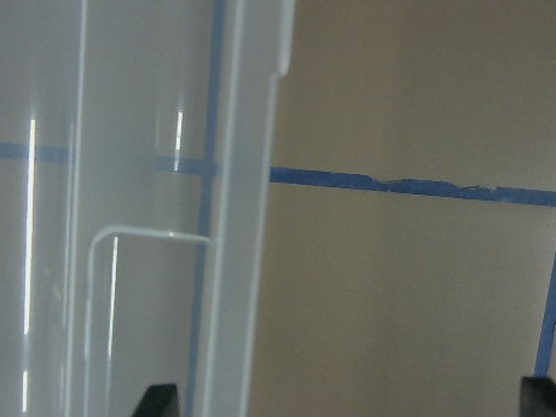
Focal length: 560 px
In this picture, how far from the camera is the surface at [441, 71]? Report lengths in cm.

The distance from the camera to the surface at [441, 71] is 34.5 centimeters.

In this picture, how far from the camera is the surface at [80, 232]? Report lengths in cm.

The distance from the camera to the surface at [80, 232] is 37.0 centimeters.

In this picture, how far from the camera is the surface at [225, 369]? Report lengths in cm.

The distance from the camera to the surface at [225, 369] is 38.8 centimeters.

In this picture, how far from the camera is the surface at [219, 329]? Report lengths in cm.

The distance from the camera to the surface at [219, 329] is 38.2 centimeters.

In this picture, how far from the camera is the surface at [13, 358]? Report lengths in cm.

The distance from the camera to the surface at [13, 358] is 38.8 centimeters.

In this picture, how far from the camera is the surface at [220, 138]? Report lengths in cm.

The distance from the camera to the surface at [220, 138] is 35.6 centimeters.

